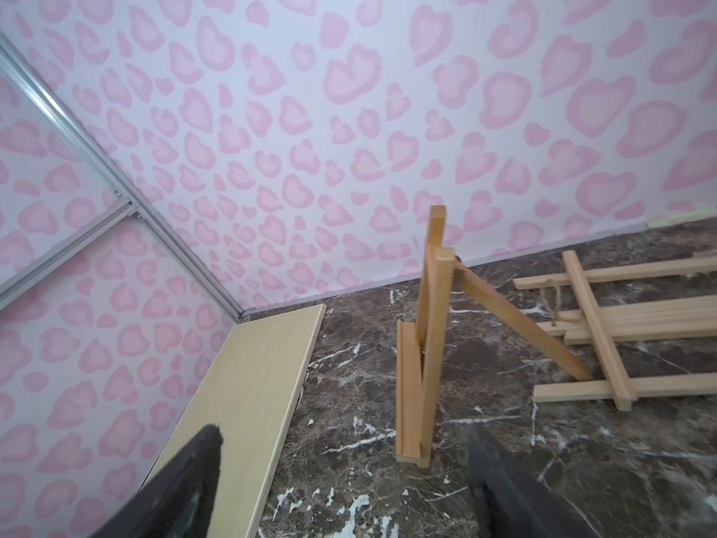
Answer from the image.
Between the spot at column 485, row 233 and the spot at column 663, row 80, the object deeper in the scene is the spot at column 485, row 233.
Straight-line distance, the spot at column 663, row 80 to the spot at column 627, row 313: 280 millimeters.
The 3D distance between the spot at column 339, row 31 and the spot at column 513, row 365 comes to 510 millimeters.
The distance from the camera to the spot at column 339, row 31 comes out to 446 millimeters.
Looking at the spot at column 627, row 313 and the spot at column 398, row 239, the one further back is the spot at column 398, row 239.
Of the pair the spot at column 513, row 365 and the spot at column 72, row 487, the one farther out is the spot at column 72, row 487.
